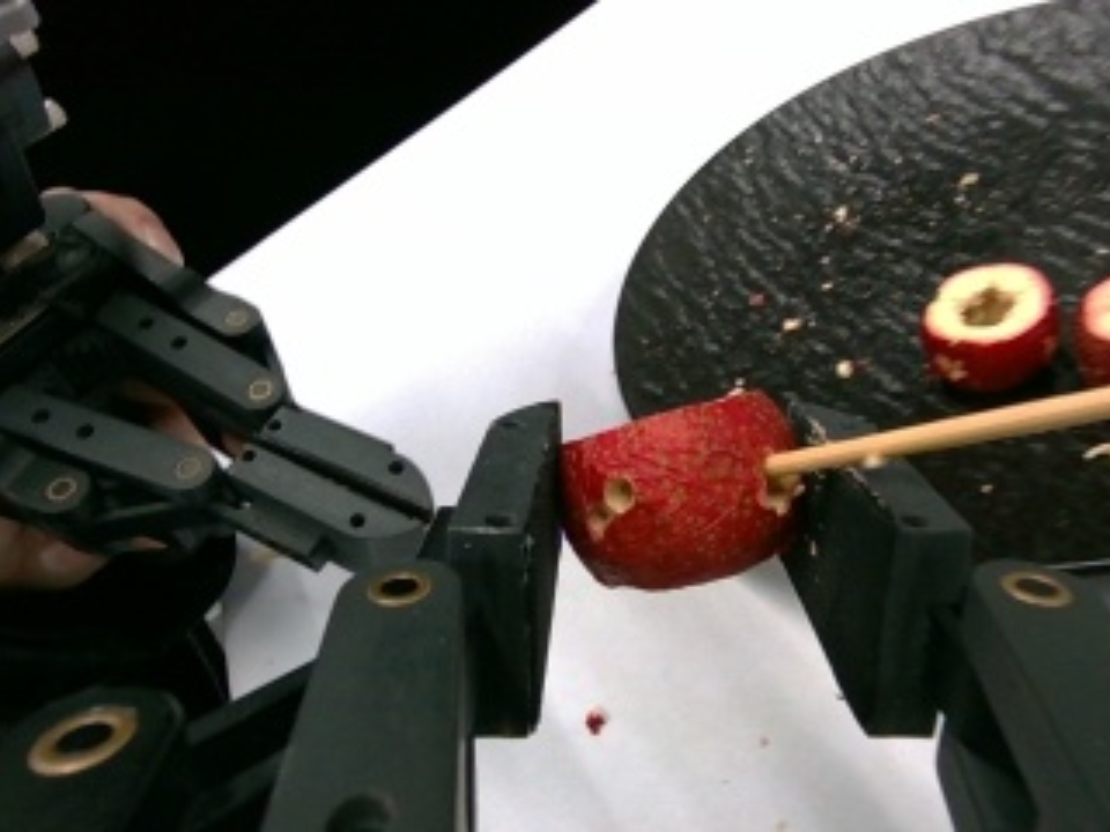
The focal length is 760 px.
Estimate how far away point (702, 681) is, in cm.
17.1
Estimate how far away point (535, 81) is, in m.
0.497
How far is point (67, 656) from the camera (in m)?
0.217
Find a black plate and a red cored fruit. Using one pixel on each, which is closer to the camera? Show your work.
Black plate: pixel (1083, 136), depth: about 21.4 cm
Red cored fruit: pixel (678, 514), depth: about 8.6 cm
Depths: 8.6 < 21.4
Closer to the camera: red cored fruit
